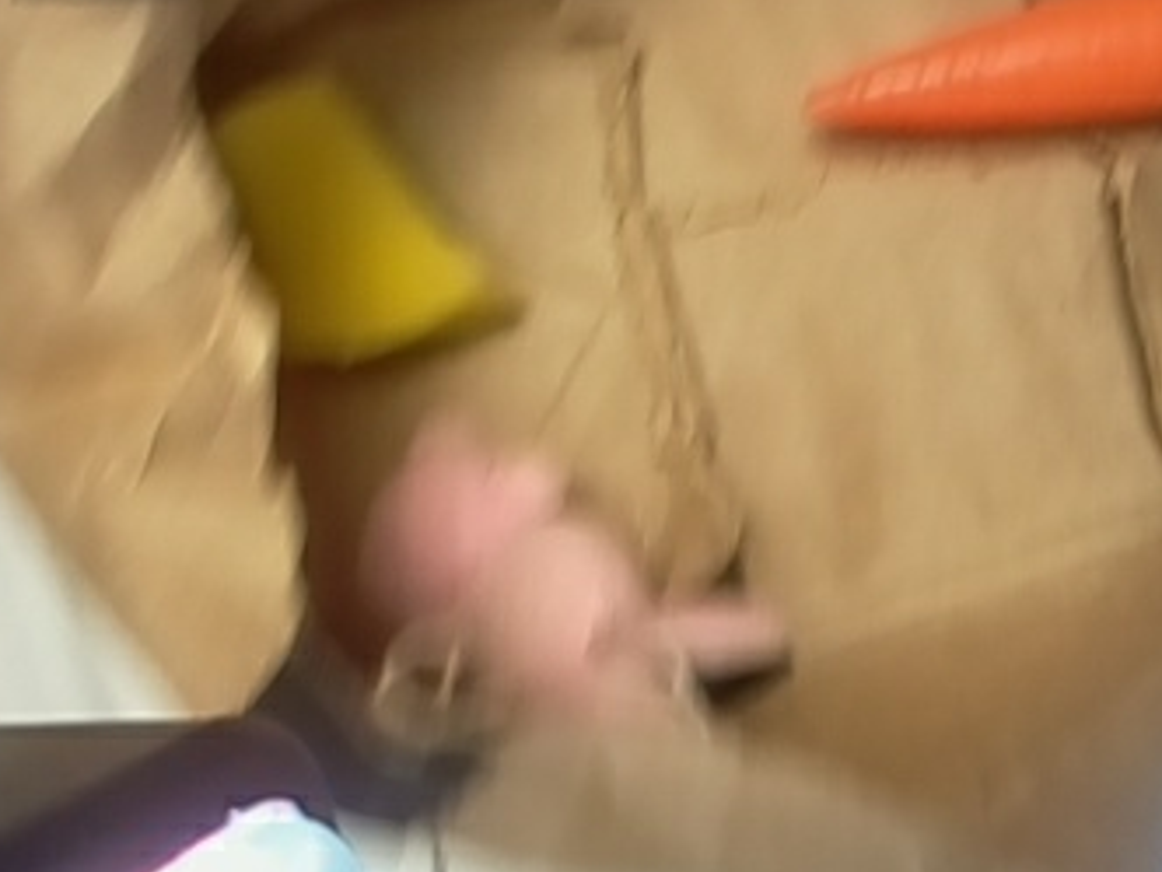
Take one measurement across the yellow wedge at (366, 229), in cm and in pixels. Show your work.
True size ~ 5.9 cm
Endpoints: (315, 76), (407, 351)
Size in pixels = sqrt((407 - 315)**2 + (351 - 76)**2) = 290 px
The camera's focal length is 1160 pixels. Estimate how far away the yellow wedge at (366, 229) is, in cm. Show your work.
Depth = focal length * true size / size in pixels = 1160 * 5.9 / 290 = 23.6 cm
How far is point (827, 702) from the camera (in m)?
0.24
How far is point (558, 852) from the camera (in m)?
0.14
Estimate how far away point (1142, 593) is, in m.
0.24
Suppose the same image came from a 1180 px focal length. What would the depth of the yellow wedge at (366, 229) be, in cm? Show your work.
Depth = focal length * true size / size in pixels = 1180 * 5.9 / 290 = 24.0 cm
